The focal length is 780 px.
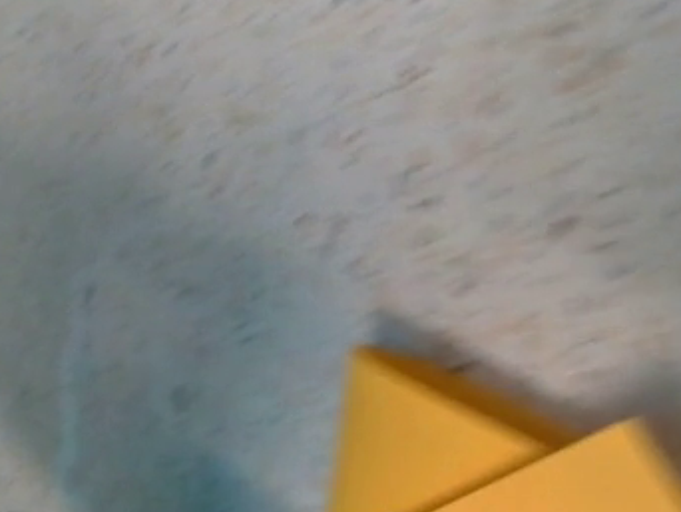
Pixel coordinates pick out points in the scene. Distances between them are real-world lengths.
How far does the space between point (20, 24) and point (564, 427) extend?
27.1 centimetres

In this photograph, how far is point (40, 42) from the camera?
300 millimetres

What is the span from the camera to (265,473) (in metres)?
0.203

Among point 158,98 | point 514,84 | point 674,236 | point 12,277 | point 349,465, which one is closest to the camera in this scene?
point 674,236

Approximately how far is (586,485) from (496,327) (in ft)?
0.111

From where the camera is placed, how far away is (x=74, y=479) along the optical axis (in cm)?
29.0

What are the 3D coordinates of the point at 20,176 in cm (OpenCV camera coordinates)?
(-12.8, -3.2, 31.9)

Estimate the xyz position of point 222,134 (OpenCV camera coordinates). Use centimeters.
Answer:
(-3.2, -3.3, 21.4)

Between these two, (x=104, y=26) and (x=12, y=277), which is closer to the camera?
(x=104, y=26)

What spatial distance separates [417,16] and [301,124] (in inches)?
1.63

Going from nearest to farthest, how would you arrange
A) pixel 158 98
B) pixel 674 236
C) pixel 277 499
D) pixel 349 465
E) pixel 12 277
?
pixel 674 236 < pixel 349 465 < pixel 277 499 < pixel 158 98 < pixel 12 277

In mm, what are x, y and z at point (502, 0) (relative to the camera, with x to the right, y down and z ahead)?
(30, -48, 145)

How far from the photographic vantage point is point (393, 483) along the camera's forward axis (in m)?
0.158

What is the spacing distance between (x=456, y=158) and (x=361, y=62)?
0.117 feet

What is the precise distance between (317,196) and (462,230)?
0.044 m

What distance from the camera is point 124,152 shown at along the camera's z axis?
25.4 centimetres

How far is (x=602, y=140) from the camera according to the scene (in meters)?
0.131

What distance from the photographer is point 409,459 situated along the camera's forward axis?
0.507ft

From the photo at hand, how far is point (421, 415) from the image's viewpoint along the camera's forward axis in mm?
151

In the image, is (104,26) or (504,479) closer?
(504,479)

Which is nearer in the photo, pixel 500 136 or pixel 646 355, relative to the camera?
pixel 646 355

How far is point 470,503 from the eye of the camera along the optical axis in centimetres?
14.4
